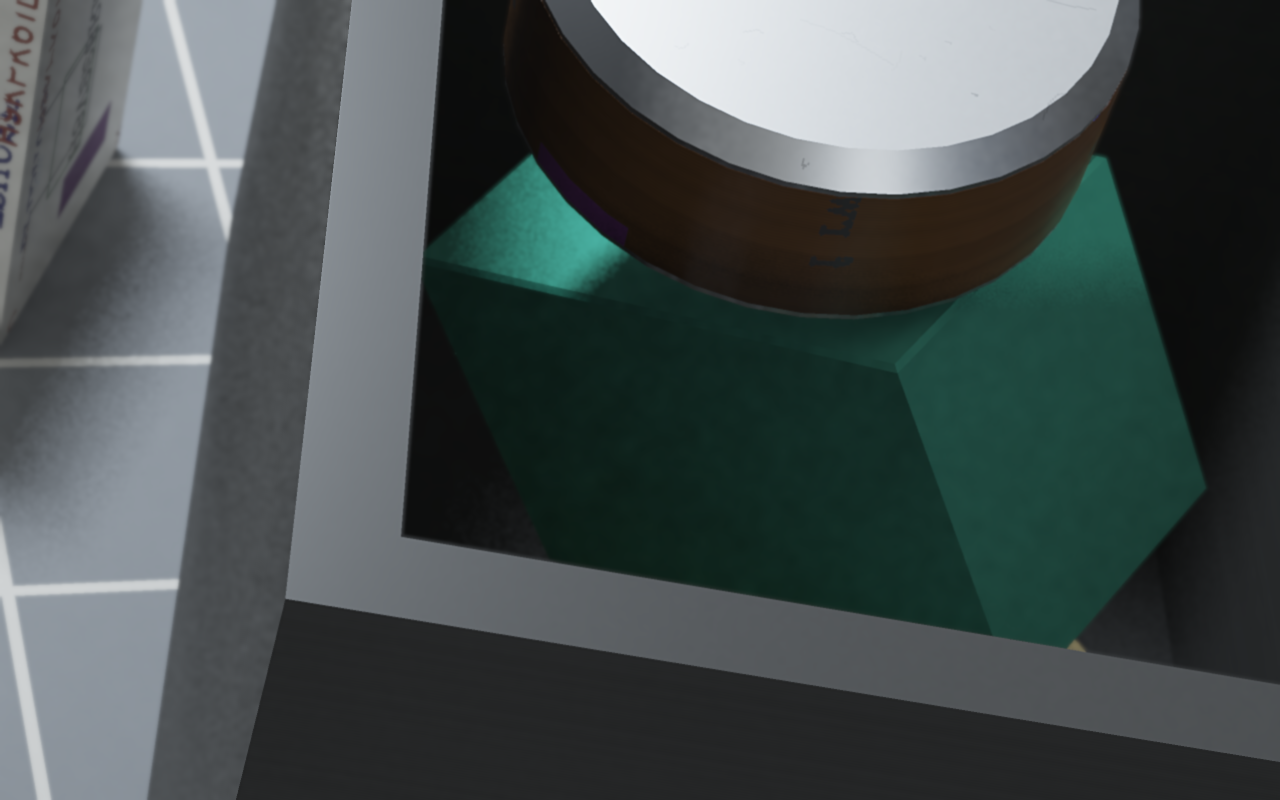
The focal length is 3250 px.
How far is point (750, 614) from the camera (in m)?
0.302
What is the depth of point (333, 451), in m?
0.304
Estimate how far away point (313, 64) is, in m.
0.417
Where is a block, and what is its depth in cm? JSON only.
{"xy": [828, 424], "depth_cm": 46.3}
